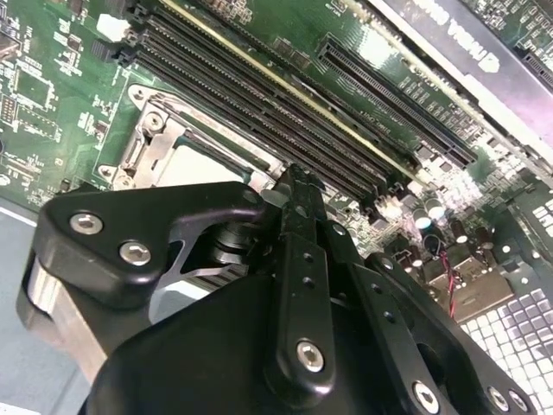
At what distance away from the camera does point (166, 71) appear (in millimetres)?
151

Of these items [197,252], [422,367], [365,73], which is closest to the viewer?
[422,367]

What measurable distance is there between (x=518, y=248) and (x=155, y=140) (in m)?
0.198

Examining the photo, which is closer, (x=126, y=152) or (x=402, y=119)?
(x=402, y=119)

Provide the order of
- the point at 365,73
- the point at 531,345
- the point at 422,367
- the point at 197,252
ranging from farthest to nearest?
the point at 531,345
the point at 365,73
the point at 197,252
the point at 422,367

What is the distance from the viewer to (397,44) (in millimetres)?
76

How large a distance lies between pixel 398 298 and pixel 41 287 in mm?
93

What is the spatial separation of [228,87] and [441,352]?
0.428 feet

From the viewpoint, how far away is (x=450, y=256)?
8.00 inches

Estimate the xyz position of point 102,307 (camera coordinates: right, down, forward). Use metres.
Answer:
(-0.034, 0.020, 0.067)

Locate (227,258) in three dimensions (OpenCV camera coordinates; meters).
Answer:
(-0.015, 0.016, 0.108)

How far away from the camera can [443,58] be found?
0.253 feet

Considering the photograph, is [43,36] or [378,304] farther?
[43,36]

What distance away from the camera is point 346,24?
0.136m

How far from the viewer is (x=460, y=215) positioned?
0.628ft

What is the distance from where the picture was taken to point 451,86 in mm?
82

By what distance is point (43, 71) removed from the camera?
16.0 centimetres

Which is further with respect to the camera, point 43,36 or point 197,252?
point 43,36

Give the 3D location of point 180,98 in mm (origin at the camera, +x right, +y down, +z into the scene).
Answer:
(-45, -51, 161)

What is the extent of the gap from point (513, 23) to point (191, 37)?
0.127 meters

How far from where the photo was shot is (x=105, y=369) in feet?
0.175
